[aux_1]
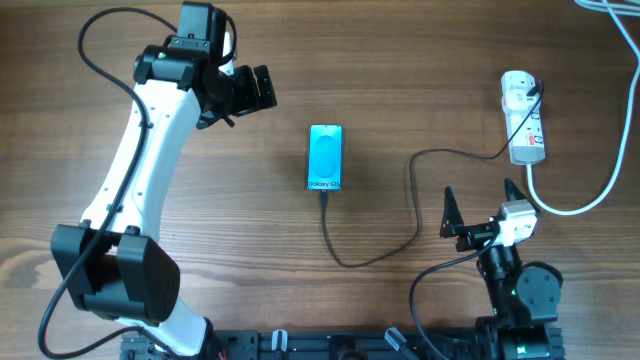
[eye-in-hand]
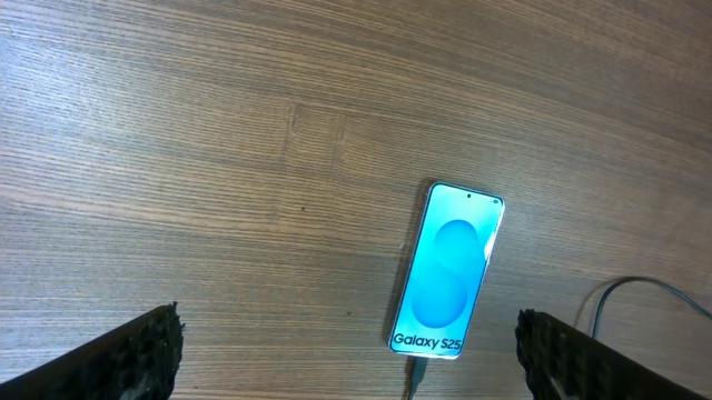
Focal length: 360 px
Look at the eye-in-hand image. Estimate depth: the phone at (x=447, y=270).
It's roughly 299 millimetres from the lens.

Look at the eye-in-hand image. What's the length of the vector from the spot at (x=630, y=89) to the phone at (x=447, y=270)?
244 millimetres

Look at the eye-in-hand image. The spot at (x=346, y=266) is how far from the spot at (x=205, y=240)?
I get 106 millimetres.

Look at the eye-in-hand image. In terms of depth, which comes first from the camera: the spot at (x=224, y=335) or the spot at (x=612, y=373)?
The spot at (x=612, y=373), I think.

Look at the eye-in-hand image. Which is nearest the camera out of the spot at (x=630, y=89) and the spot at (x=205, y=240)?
The closer one is the spot at (x=205, y=240).

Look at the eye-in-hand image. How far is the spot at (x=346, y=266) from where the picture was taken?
Approximately 285 millimetres.

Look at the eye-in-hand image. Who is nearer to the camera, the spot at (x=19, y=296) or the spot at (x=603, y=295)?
The spot at (x=19, y=296), by the look of it.

